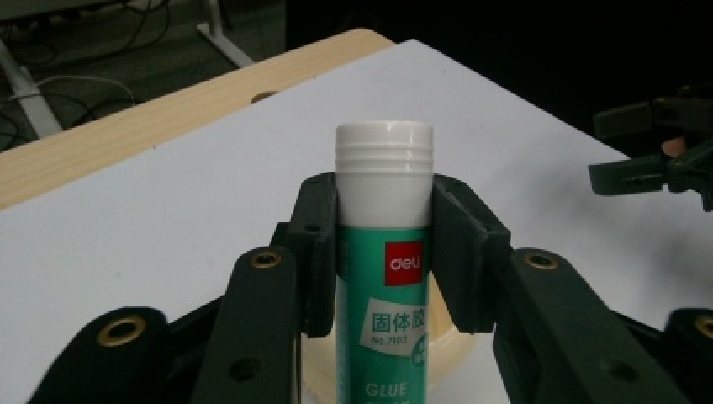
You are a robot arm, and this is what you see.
Query: Who is nearer to the camera, the point at (658, 297) or the glue stick at (384, 253)?
Result: glue stick at (384, 253)
Query: Could you check if the point at (27, 239) is closer to the camera than 60 cm?
Result: Yep.
Query: Find the real distance, not the image one, between the point at (357, 212) and the glue stick at (384, 253). (Unit: cm)
Result: 1.3
Query: Distance of the point at (91, 51) from the lens (cm)?
Result: 148.1
Query: From where this photo was taken, how far away is the point at (357, 212) (cm)?
Result: 9.8
Query: which of the point at (41, 98) and the point at (158, 69) does the camera see from farther away
Result: point at (158, 69)
Query: What's the distance from my viewpoint to the point at (34, 288) (cm)?
Result: 24.9
